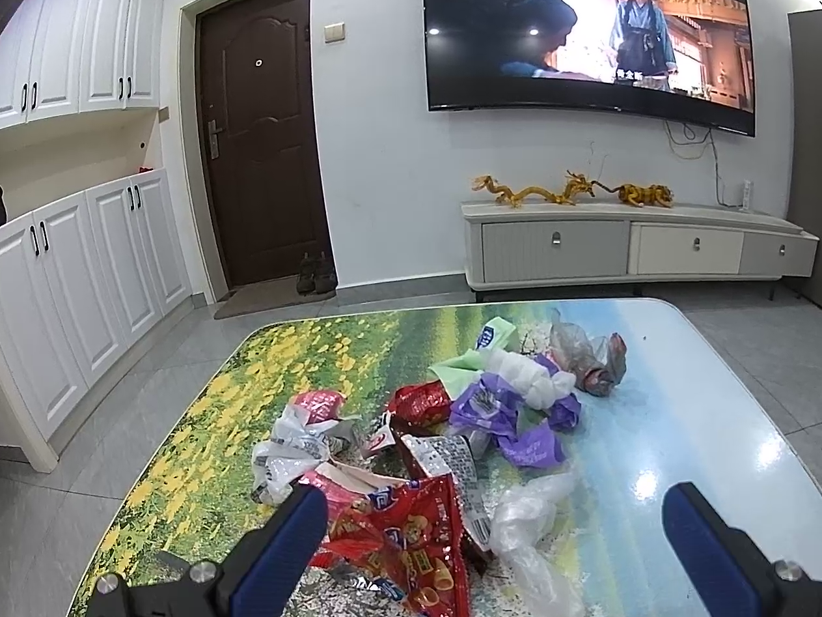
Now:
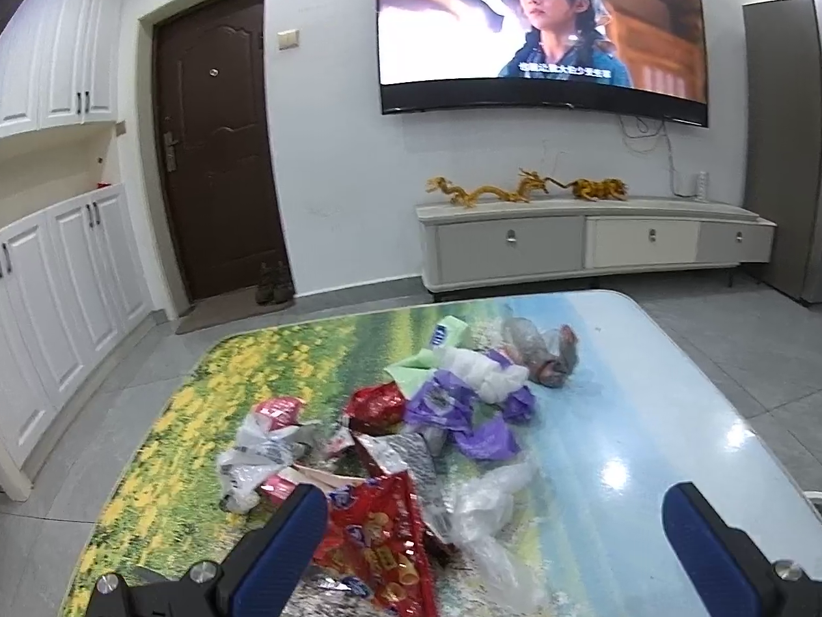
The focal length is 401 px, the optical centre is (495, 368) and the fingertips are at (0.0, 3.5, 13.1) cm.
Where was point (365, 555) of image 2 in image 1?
[402, 558]
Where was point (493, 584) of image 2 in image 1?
[530, 594]
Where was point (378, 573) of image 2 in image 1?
[413, 576]
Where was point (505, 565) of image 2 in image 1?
[544, 575]
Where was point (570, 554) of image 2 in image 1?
[608, 567]
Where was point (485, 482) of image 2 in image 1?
[528, 490]
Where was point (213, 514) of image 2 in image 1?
[244, 504]
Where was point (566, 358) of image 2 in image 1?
[614, 366]
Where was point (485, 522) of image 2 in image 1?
[527, 531]
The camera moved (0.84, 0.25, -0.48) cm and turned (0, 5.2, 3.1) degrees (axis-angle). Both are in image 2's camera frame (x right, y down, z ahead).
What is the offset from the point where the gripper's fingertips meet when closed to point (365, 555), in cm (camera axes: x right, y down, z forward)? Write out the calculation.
In image 1: (402, 558)
Lens distortion: too large to triangulate
Estimated depth ~ 18.0 cm
Right of the camera ~ -6.6 cm
Down from the camera ~ 9.5 cm
Offset = (right, down, depth) - fingertips = (-6.6, 9.5, 18.0) - (0.0, 3.5, 13.1) = (-6.6, 6.0, 4.9) cm
Would closing now pinch that exact spot? no
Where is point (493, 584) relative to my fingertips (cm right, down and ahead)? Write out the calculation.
In image 1: (530, 594)
Lens distortion: too large to triangulate
Estimated depth ~ 18.6 cm
Right of the camera ~ -0.1 cm
Down from the camera ~ 11.2 cm
Offset = (right, down, depth) - fingertips = (-0.1, 11.2, 18.6) - (0.0, 3.5, 13.1) = (-0.1, 7.7, 5.5) cm
Would closing now pinch that exact spot? no
